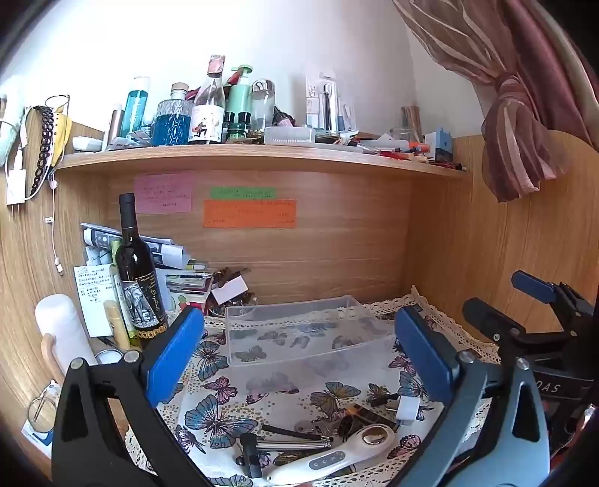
**What is the true 3D distance from the spot at (317, 123) to the spot at (468, 224)?**
38.9 centimetres

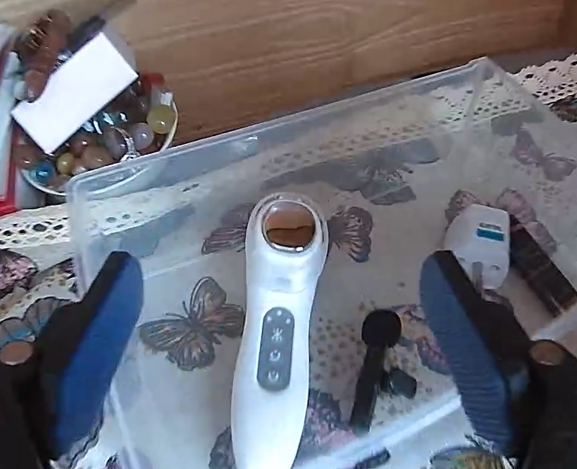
**What is the true 3D distance from the spot at (476, 355) to the spot at (436, 464)?**
14.2 centimetres

